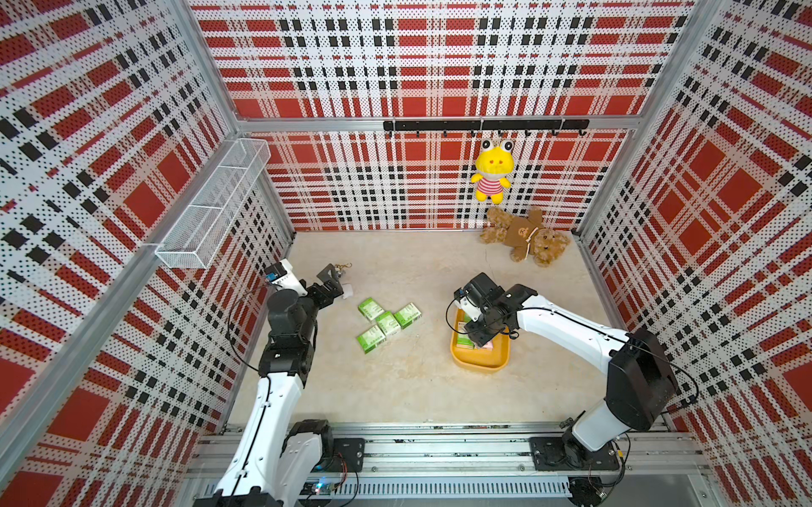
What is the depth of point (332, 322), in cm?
99.0
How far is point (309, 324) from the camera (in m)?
0.640
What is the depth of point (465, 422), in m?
0.813
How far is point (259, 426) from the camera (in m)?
0.461
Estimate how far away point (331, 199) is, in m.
1.171
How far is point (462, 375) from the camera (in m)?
0.877
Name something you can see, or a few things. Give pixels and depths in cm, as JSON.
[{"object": "yellow frog plush toy", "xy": [491, 181], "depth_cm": 99.9}, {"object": "brown teddy bear", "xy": [527, 237], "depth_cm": 111.4}, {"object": "aluminium base rail", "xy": [409, 462], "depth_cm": 74.3}, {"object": "white wire mesh basket", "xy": [197, 235], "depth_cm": 70.9}]
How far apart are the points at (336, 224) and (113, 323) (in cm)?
79.6
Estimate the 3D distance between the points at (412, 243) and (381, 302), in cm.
28.3
